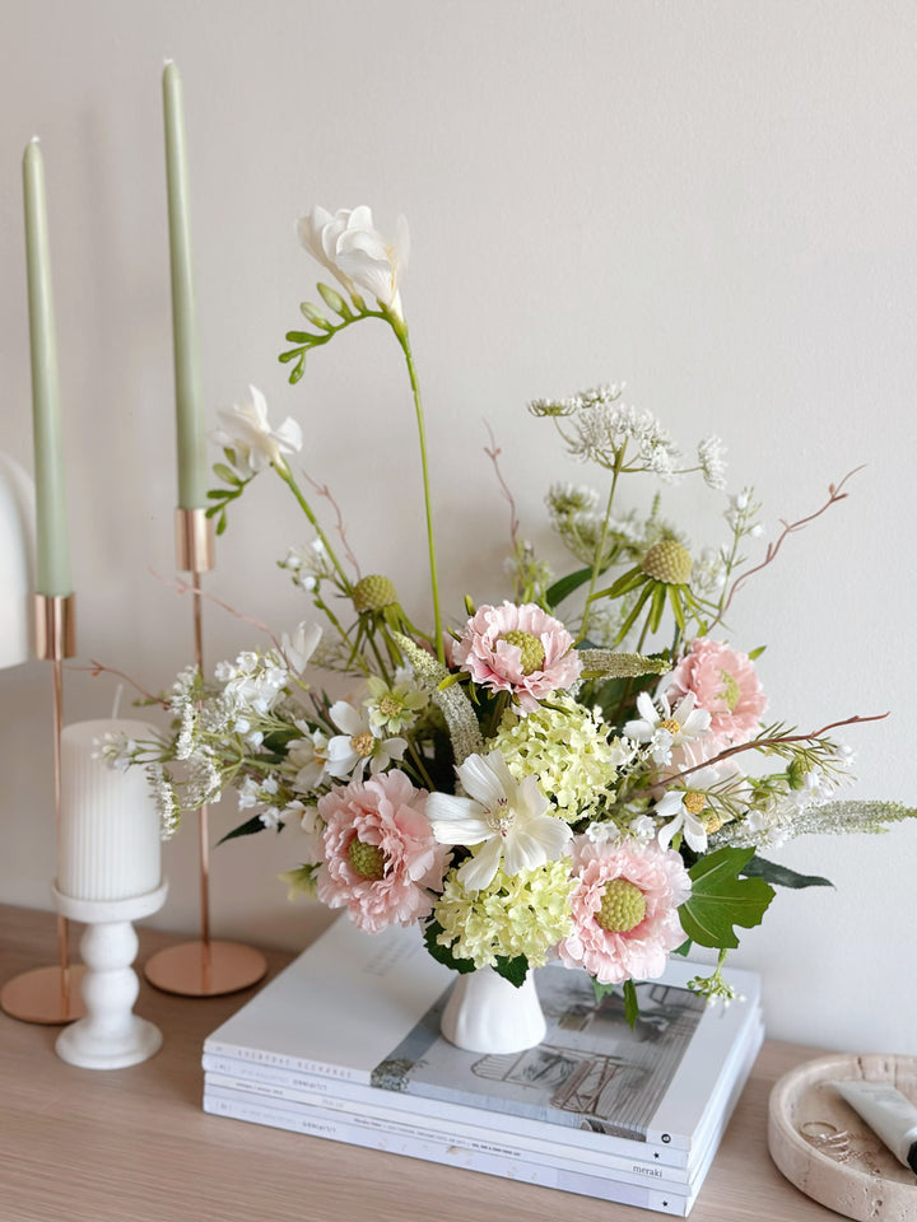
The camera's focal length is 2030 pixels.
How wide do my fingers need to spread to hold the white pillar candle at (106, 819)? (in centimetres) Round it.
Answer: 6
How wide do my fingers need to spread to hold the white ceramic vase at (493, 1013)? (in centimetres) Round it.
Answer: 5
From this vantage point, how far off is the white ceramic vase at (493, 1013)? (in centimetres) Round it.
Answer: 111
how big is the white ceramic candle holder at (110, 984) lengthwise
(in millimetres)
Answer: 98
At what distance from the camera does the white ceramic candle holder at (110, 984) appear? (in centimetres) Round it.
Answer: 118
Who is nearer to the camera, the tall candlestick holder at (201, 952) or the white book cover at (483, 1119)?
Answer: white book cover
